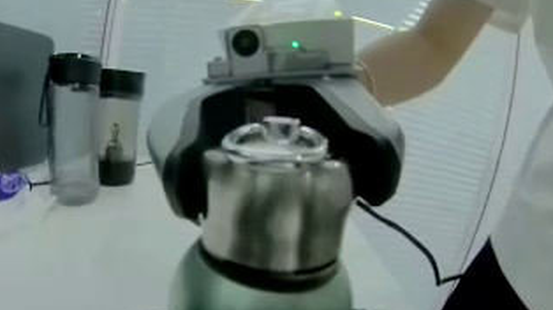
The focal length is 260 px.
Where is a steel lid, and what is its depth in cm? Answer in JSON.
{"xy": [279, 205], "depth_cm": 7.4}
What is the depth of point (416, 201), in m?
0.664
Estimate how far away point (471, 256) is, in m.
0.658
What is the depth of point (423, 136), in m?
0.619
